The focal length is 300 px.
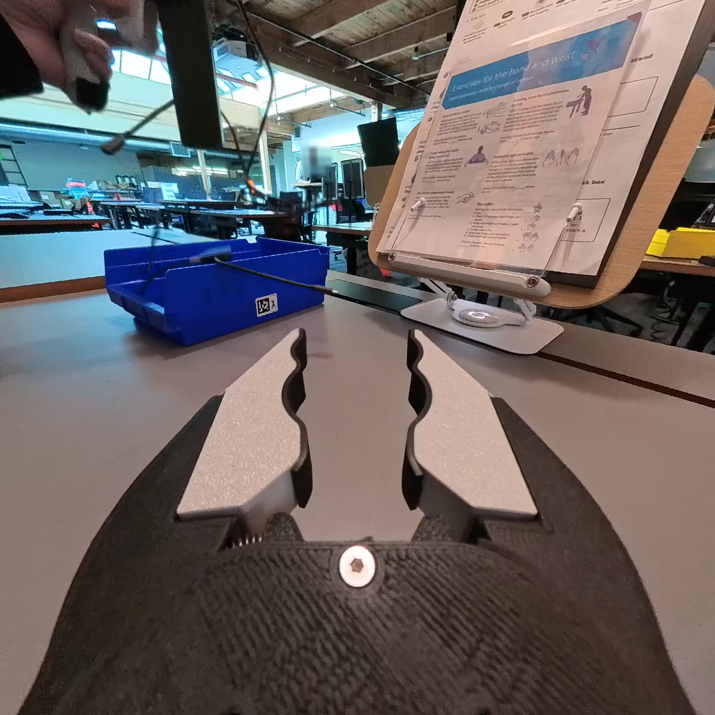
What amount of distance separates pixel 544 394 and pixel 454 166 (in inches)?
12.64

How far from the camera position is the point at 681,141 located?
277 mm

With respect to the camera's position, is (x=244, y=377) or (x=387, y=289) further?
(x=387, y=289)

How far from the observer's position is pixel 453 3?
4279 millimetres

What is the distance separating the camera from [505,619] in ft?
0.14

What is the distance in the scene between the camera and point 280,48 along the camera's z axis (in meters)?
4.87

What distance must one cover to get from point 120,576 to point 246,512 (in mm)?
21

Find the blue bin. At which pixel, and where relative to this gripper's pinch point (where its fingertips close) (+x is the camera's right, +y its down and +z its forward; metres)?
(216, 294), offset (-0.187, -0.069, 0.246)

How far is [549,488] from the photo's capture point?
0.07 meters

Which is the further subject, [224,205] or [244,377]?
[224,205]

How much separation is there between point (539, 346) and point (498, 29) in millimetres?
436

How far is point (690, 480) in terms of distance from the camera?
220 millimetres

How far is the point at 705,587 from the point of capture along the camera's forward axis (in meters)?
0.16

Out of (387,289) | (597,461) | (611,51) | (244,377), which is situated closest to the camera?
(244,377)

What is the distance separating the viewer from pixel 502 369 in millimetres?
363

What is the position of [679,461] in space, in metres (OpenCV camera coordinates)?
(0.254, 0.082, 0.236)

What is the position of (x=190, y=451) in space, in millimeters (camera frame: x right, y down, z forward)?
(-41, 23, 73)

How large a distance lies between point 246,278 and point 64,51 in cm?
26.9

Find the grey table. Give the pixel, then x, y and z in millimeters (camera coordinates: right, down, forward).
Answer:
[348, 387], at (-10, 32, 322)
